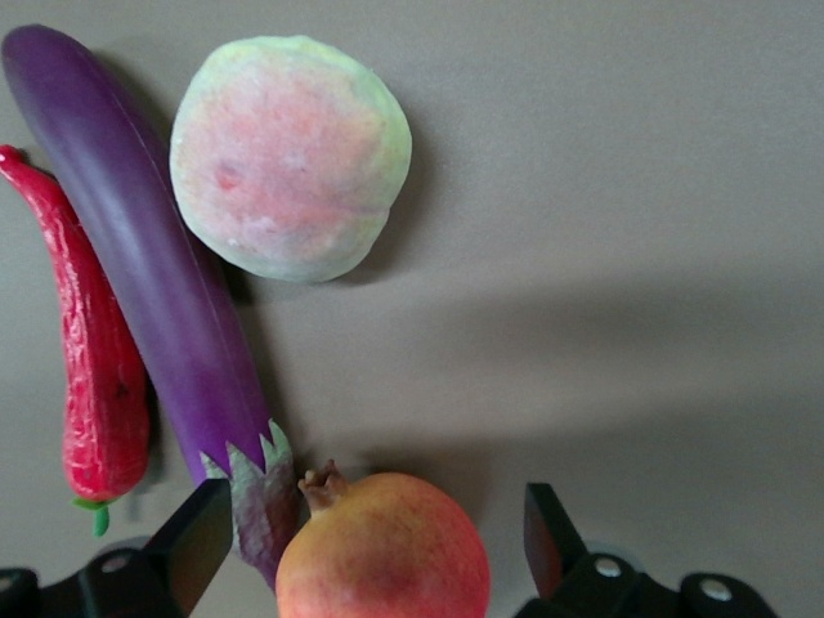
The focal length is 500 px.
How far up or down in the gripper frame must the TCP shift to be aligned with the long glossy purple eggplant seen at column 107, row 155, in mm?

up by 113 millimeters

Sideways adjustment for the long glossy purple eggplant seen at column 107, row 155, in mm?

left by 99 millimeters

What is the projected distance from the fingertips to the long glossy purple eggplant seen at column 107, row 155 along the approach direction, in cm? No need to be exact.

3 centimeters

